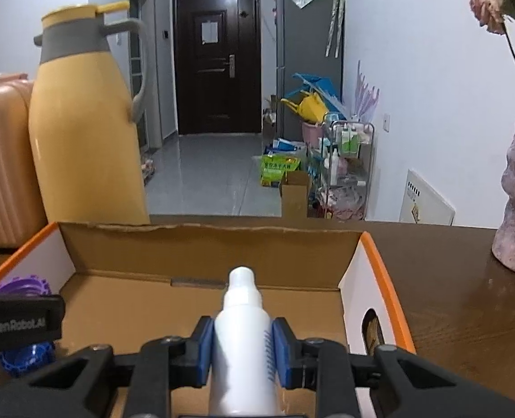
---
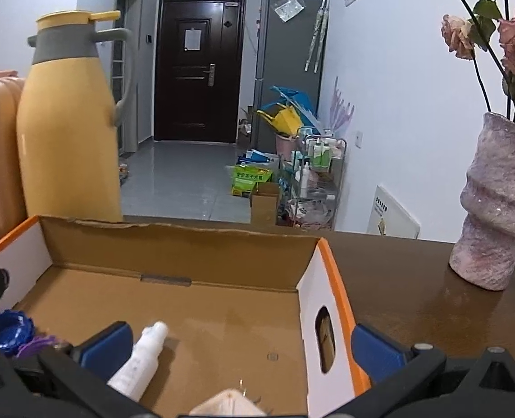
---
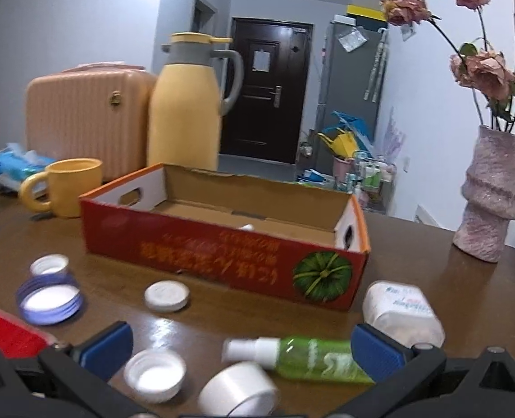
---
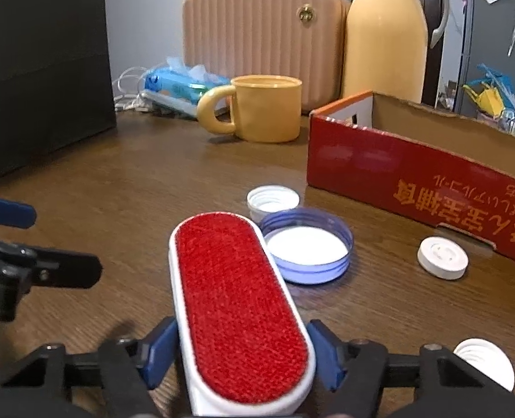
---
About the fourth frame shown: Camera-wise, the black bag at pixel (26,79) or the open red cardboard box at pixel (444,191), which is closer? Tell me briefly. The open red cardboard box, it seems.
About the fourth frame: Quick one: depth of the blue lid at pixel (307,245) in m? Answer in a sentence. It's roughly 0.237 meters from the lens.
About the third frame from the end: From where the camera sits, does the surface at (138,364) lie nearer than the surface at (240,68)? yes
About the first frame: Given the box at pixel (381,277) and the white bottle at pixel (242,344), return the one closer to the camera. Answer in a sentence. It's the white bottle.
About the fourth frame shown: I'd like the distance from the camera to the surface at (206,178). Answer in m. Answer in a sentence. I'd estimate 0.342 meters.
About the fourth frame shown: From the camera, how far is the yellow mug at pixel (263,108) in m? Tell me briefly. Looks like 0.413 meters.
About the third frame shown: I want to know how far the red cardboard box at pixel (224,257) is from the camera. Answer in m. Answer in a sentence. It's about 0.342 meters away.
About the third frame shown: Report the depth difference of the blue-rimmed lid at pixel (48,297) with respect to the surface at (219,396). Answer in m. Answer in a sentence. Depth difference is 0.109 meters.
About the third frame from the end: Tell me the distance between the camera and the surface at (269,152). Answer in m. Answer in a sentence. The camera is 3.011 meters from the surface at (269,152).
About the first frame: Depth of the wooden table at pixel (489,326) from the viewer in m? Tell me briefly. Looks like 0.275 meters.
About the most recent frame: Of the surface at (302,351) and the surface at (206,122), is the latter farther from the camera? yes
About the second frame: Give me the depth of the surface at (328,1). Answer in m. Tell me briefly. Maybe 2.456 meters.
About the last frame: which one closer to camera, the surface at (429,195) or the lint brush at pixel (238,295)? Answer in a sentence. The lint brush at pixel (238,295) is the nearer one.
